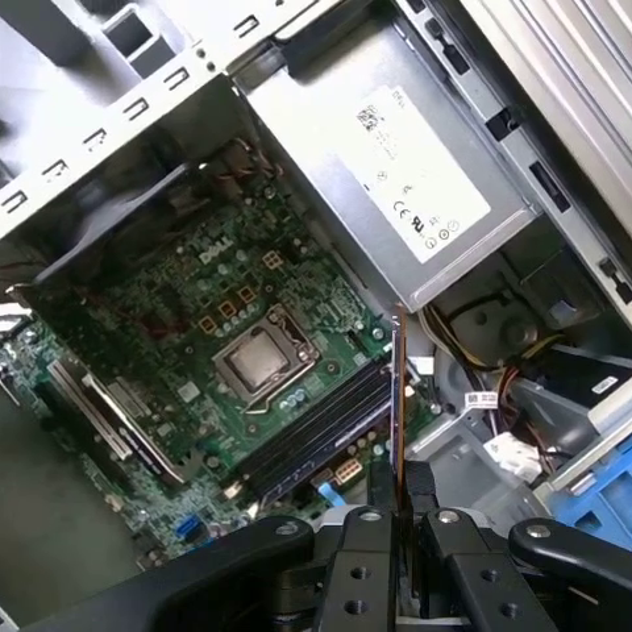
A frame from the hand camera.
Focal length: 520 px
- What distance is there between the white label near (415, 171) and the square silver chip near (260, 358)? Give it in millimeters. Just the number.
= 196
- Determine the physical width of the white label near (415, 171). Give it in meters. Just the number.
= 0.042
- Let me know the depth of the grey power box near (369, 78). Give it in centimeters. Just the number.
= 24.3
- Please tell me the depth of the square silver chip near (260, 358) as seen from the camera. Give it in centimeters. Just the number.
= 38.4
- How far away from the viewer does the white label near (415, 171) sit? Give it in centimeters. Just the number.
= 24.6
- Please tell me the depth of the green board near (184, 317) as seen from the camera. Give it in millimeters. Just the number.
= 385
